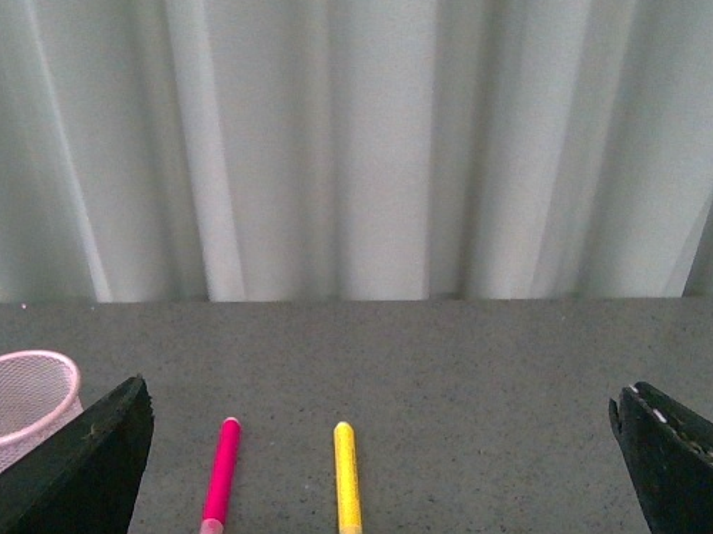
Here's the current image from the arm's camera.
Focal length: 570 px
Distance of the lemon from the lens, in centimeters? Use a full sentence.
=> I don't see a lemon.
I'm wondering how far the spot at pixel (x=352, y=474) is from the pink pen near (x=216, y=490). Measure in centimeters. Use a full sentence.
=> The distance from the pink pen near (x=216, y=490) to the spot at pixel (x=352, y=474) is 9.9 centimeters.
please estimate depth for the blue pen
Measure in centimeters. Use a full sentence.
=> I'd need a view that shows the blue pen, and this one doesn't.
